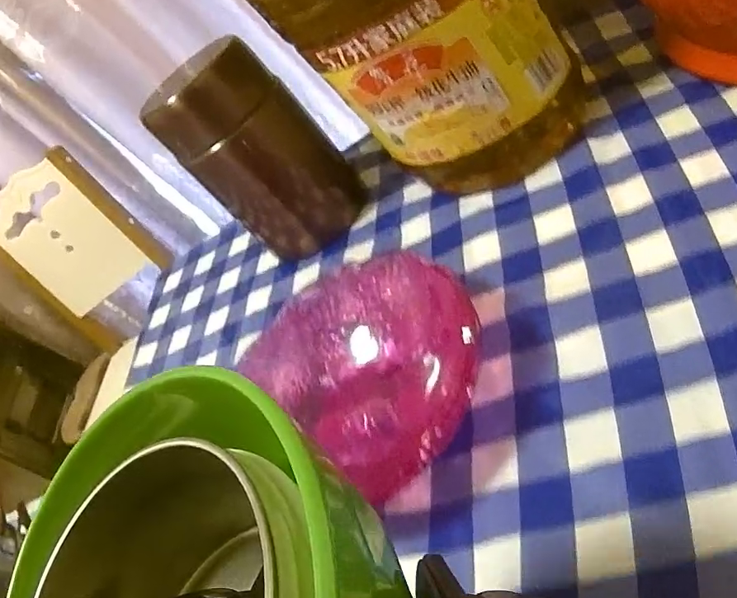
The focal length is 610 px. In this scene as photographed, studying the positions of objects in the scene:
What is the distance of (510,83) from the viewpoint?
392mm

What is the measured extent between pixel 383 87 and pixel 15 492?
199.2 centimetres

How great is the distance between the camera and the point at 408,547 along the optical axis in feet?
1.01

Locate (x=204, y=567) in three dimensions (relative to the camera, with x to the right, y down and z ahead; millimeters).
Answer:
(-48, 76, 162)

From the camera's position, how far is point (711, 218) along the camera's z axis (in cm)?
32.2

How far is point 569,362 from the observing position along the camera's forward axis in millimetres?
323

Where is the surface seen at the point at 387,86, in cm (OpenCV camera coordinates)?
(1.3, -14.4, 39.7)

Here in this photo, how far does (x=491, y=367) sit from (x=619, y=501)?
0.389 feet

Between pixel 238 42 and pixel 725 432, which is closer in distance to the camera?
pixel 725 432

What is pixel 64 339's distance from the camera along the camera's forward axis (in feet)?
6.91

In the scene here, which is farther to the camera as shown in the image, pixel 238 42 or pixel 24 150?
pixel 24 150

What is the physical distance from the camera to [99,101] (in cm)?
145.0

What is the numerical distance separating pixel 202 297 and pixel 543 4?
0.45m

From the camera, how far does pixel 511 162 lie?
0.43 metres

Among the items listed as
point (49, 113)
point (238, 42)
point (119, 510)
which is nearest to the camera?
point (119, 510)

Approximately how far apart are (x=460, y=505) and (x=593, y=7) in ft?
1.57

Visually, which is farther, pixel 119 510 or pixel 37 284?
pixel 37 284

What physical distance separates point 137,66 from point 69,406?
1336mm

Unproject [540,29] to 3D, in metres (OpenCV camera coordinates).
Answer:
(0.118, -0.193, 0.392)

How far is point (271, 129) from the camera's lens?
49.5 cm

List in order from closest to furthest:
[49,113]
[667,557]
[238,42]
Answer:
[667,557] < [238,42] < [49,113]

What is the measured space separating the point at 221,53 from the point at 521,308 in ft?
1.00

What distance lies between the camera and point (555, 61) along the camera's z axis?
40.6 centimetres
